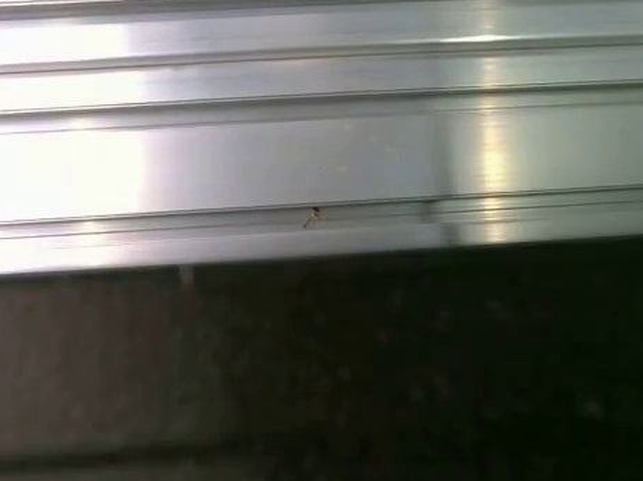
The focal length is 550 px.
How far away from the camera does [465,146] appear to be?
0.20m

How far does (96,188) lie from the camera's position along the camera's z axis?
0.621ft

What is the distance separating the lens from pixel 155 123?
0.19 meters

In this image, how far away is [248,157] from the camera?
0.19m

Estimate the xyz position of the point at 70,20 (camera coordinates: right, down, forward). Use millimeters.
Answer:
(-91, -80, 195)

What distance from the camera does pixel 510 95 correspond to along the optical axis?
19.8 cm

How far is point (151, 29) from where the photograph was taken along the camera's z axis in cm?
19.7

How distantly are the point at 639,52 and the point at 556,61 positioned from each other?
1.30 inches

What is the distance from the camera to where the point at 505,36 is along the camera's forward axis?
20.1 cm

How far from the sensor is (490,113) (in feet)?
0.65

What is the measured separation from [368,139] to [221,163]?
5.2 cm

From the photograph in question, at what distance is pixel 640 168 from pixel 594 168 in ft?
0.06

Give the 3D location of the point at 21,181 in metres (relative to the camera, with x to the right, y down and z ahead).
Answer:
(-0.103, -0.020, 0.188)

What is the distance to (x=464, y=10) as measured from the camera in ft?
0.66

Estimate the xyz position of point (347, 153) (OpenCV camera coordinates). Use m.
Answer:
(0.009, -0.031, 0.194)

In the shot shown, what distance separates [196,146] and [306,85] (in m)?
0.04

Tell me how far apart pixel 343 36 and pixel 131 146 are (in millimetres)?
86

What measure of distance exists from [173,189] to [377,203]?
0.233ft
